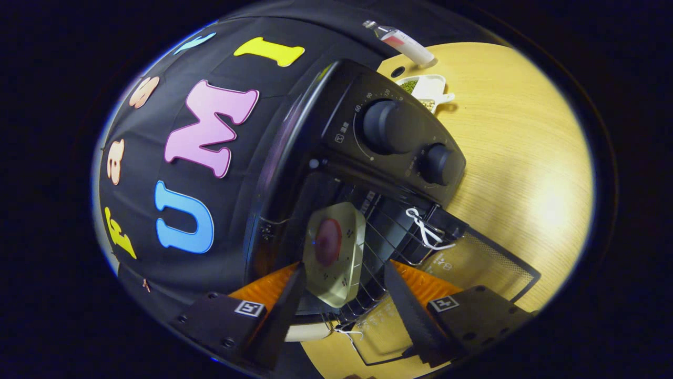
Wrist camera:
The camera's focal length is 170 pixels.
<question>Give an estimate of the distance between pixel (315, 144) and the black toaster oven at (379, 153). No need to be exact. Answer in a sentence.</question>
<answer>Going straight from pixel (315, 144) to the black toaster oven at (379, 153) covers 4 cm.</answer>
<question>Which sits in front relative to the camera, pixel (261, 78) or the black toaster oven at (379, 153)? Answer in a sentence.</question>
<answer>Weighing pixel (261, 78) against the black toaster oven at (379, 153) for camera distance, the nearer is the black toaster oven at (379, 153).</answer>
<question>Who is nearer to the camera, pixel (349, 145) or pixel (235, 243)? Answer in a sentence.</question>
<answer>When pixel (349, 145) and pixel (235, 243) are compared by distance to the camera, the closer is pixel (349, 145).</answer>
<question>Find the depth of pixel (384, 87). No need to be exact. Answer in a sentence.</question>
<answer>The camera is separated from pixel (384, 87) by 8 cm.</answer>
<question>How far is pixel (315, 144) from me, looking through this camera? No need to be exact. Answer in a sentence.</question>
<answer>Pixel (315, 144) sits 8 cm from the camera.</answer>
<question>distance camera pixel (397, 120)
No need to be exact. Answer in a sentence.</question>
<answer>Measured from the camera, pixel (397, 120) is 8 cm away.</answer>
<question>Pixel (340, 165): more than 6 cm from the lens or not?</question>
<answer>Yes</answer>
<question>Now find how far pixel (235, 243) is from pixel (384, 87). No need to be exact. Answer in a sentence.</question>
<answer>Taking depth into account, pixel (384, 87) and pixel (235, 243) are 74 cm apart.</answer>
